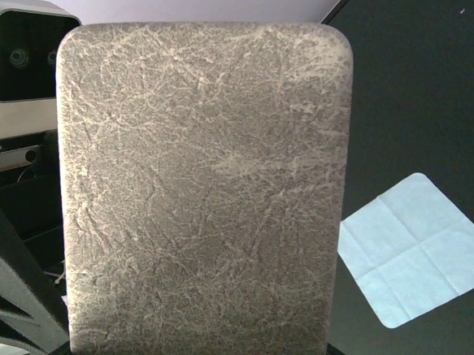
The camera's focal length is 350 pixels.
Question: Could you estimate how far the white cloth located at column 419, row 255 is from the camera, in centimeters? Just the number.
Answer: 39.2

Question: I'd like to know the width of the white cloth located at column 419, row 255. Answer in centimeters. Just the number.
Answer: 13.8

